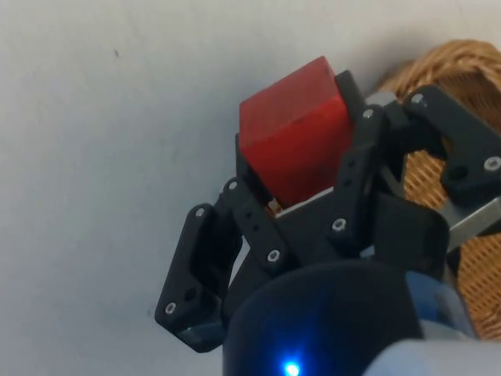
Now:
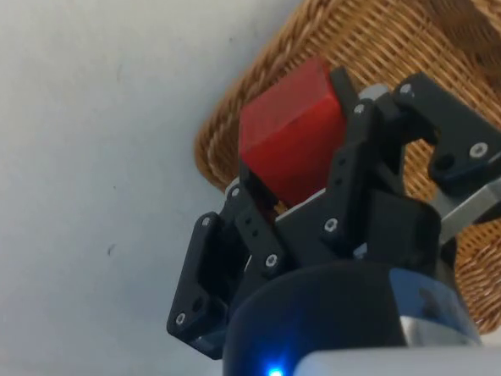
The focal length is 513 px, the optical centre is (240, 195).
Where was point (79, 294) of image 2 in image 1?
[117, 352]
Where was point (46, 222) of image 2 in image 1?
[91, 287]
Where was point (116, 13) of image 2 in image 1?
[178, 105]
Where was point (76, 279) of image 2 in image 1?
[115, 339]
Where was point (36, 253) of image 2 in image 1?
[79, 316]
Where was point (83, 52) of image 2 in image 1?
[144, 138]
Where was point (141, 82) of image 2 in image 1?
[196, 163]
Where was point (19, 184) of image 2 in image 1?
[70, 253]
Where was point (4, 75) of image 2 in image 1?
[67, 158]
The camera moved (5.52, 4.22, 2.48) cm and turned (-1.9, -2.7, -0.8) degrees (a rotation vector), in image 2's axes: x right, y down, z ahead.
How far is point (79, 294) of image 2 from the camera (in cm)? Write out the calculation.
In image 1: (117, 352)
Lens distortion: small
Corrected for the turn = (117, 352) rotated by (1.9, 2.7, 0.8) degrees = (141, 331)
Disparity in x = 141 - 79 = 62 px
Pixels from centre = 141 - 240 = -99 px
Depth = (focal length * move right - pixels from centre * move ahead) / disparity = (513 * 5.52 - (-99) * 2.48) / 62 = (2831.76 - (-245.52)) / 62 = 3077.28 / 62 = 49.6 cm
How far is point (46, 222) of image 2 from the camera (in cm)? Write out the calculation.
In image 1: (91, 287)
Lens distortion: small
Corrected for the turn = (91, 287) rotated by (1.9, 2.7, 0.8) degrees = (116, 267)
Disparity in x = 116 - 46 = 70 px
Pixels from centre = 116 - 240 = -124 px
Depth = (focal length * move right - pixels from centre * move ahead) / disparity = (513 * 5.52 - (-124) * 2.48) / 70 = (2831.76 - (-307.52)) / 70 = 3139.28 / 70 = 44.8 cm
